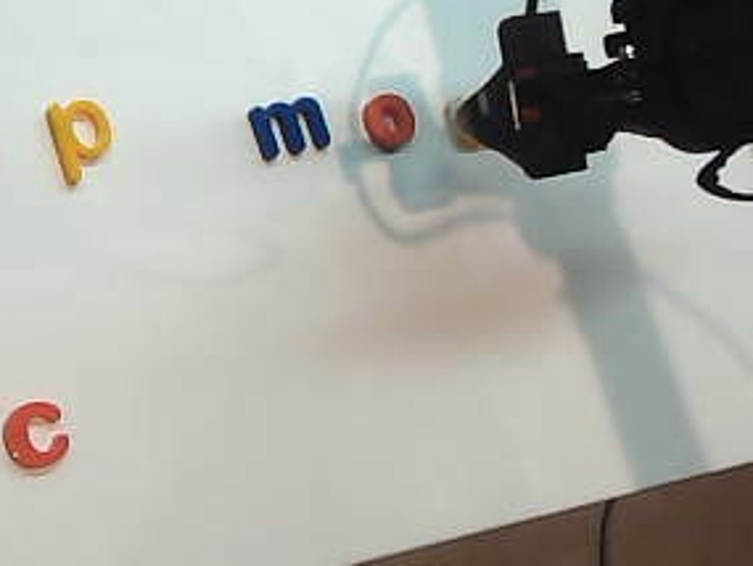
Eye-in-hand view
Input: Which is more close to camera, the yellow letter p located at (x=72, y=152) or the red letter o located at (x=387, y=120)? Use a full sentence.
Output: Between the yellow letter p located at (x=72, y=152) and the red letter o located at (x=387, y=120), the one more in the foreground is the yellow letter p.
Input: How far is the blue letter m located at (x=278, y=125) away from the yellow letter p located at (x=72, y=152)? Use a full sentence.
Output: The blue letter m located at (x=278, y=125) and the yellow letter p located at (x=72, y=152) are 93 mm apart.
